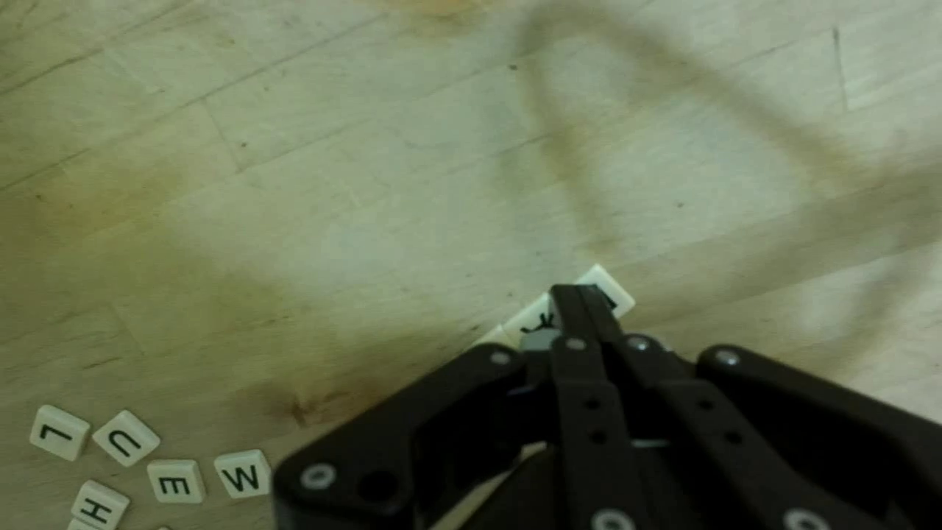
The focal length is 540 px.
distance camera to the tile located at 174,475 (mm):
211
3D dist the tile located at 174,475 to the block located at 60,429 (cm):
4.6
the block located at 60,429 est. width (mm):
21
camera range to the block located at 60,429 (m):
0.207
